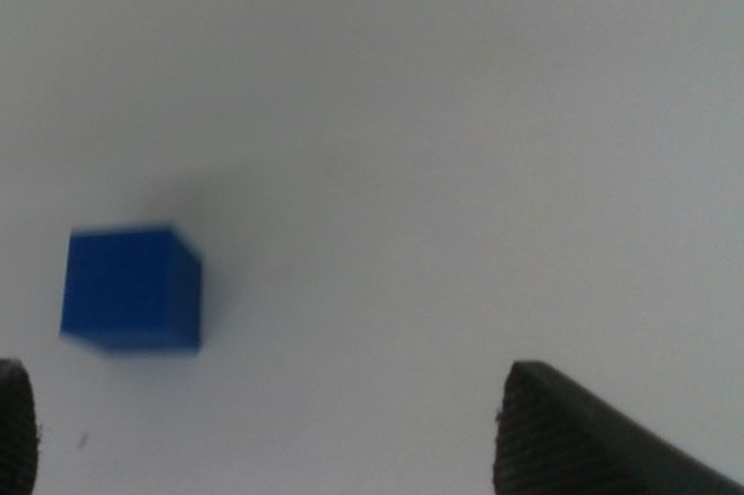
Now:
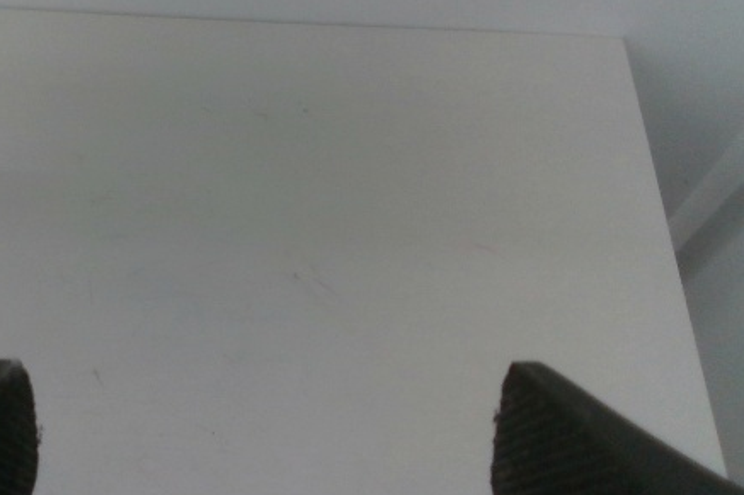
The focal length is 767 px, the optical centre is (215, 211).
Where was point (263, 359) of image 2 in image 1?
[326, 252]
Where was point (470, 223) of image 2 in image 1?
[545, 20]
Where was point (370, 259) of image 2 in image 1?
[428, 99]
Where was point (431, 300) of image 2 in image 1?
[515, 128]
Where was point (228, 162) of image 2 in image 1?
[236, 32]
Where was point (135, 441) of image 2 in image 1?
[202, 379]
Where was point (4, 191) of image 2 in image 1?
[0, 137]
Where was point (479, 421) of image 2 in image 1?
[605, 260]
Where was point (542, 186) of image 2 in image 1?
out of view
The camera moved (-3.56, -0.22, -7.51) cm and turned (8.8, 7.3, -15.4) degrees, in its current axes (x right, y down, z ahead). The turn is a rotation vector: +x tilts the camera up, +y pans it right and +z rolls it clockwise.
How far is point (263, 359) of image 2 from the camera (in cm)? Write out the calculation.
In image 1: (326, 252)
Lens distortion: small
Corrected for the turn = (326, 252) rotated by (-8.8, -7.3, 15.4) degrees = (199, 385)
Parallax in x = 199 - 263 = -64 px
Pixels from centre = 199 - 215 = -16 px
Depth = (focal length * move right - pixels from centre * move ahead) / parallax = (767 * (-3.56) - (-16) * (-7.51)) / (-64) = (-2730.52 - 120.16) / (-64) = -2850.68 / (-64) = 44.5 cm
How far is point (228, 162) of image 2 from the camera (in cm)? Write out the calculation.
In image 1: (236, 32)
Lens distortion: small
Corrected for the turn = (236, 32) rotated by (-8.8, -7.3, 15.4) degrees = (170, 150)
Parallax in x = 170 - 228 = -58 px
Pixels from centre = 170 - 215 = -45 px
Depth = (focal length * move right - pixels from centre * move ahead) / parallax = (767 * (-3.56) - (-45) * (-7.51)) / (-58) = (-2730.52 - 337.95) / (-58) = -3068.47 / (-58) = 52.9 cm
